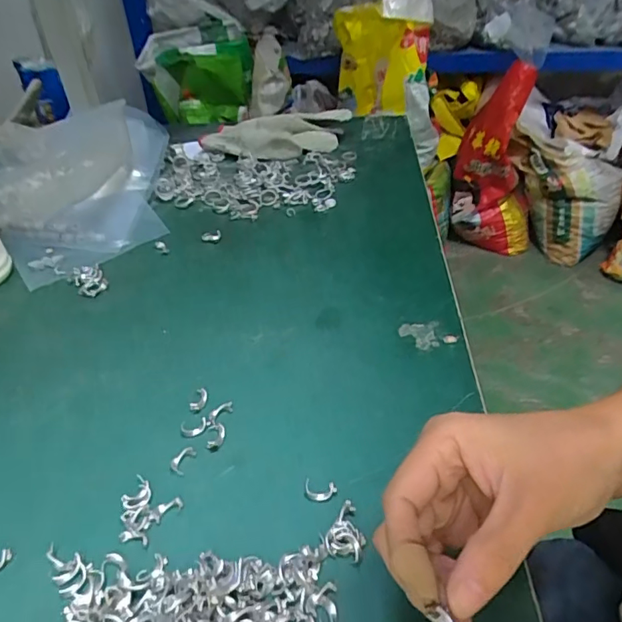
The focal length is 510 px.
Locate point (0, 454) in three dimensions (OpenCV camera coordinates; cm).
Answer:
(-21.4, 9.9, 35.2)

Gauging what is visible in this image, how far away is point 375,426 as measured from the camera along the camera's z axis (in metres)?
0.353

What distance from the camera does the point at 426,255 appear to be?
1.657ft

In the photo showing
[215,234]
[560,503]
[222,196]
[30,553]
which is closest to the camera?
[560,503]

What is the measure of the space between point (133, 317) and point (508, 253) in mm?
1614

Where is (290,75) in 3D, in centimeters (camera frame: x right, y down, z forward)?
(-6.3, -73.1, 158.4)

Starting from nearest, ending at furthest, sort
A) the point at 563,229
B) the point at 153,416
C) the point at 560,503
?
the point at 560,503
the point at 153,416
the point at 563,229

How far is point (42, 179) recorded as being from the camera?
1.981 feet

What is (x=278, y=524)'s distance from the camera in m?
0.309

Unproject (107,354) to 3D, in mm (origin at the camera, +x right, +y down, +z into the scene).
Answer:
(-165, 35, 414)

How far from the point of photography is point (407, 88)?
1464mm

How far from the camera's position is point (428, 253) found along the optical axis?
0.507 metres

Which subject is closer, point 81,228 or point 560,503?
point 560,503

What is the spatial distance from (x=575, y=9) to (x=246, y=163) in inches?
59.17

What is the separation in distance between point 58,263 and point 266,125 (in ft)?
1.077

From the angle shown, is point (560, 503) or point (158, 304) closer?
point (560, 503)

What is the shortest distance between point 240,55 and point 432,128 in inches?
23.76

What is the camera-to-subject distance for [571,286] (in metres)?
1.674

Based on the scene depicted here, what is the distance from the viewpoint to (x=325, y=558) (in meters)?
0.290

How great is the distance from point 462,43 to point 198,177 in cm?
133.1

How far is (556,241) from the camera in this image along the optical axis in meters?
1.715

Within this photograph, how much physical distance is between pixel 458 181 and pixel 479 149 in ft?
0.572

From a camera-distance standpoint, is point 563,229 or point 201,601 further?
point 563,229
